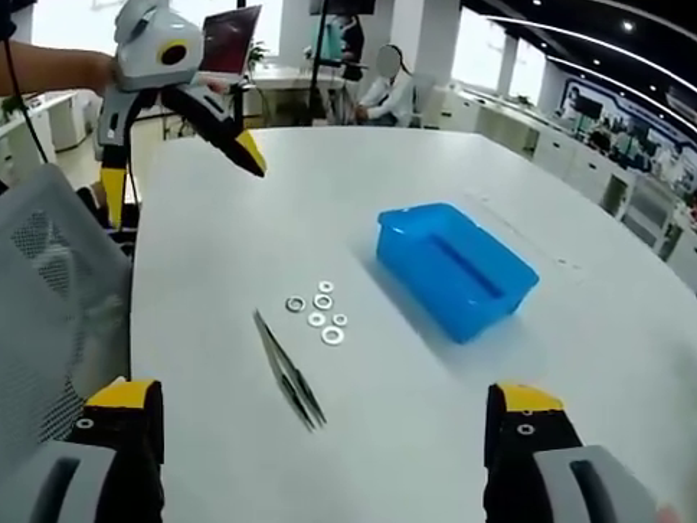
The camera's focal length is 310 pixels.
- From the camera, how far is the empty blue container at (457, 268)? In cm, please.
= 36.6
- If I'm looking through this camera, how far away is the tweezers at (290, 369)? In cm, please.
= 23.3
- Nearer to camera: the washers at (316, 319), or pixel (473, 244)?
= washers at (316, 319)
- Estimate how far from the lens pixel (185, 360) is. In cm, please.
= 21.7
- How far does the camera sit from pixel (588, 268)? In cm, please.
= 42.9
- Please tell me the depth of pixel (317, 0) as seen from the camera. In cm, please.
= 150.9
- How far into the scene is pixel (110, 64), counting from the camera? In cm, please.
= 17.0
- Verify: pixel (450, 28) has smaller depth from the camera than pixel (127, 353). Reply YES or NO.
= NO
